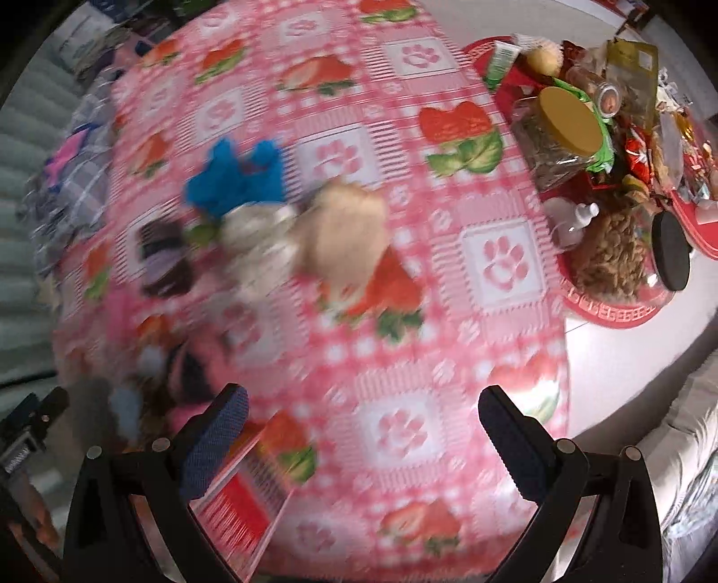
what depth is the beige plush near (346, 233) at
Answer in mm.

about 203 mm

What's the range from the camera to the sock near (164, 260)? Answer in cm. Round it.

about 21 cm

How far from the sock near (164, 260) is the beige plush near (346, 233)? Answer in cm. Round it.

about 18 cm

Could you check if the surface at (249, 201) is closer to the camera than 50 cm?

yes

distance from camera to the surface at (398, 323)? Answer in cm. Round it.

about 20 cm

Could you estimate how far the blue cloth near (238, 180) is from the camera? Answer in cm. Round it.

about 21 cm

